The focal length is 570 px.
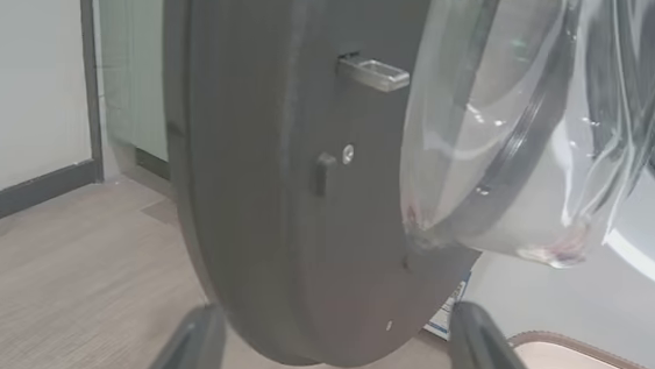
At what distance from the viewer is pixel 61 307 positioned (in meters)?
0.800

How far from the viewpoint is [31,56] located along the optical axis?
94.6 cm

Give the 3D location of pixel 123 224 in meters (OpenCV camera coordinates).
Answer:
(-0.355, 0.071, 1.014)

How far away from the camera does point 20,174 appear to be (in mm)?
996

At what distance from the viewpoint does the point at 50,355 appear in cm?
71.7

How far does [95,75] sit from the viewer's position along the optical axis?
104.6 centimetres

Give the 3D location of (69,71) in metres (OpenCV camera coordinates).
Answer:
(-0.428, -0.183, 1.009)

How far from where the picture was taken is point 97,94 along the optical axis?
1063 mm

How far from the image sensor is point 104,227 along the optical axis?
3.277 feet

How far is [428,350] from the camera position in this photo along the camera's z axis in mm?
817

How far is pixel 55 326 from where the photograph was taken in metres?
0.764

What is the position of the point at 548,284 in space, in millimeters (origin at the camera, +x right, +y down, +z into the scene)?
(271, 121, 675)
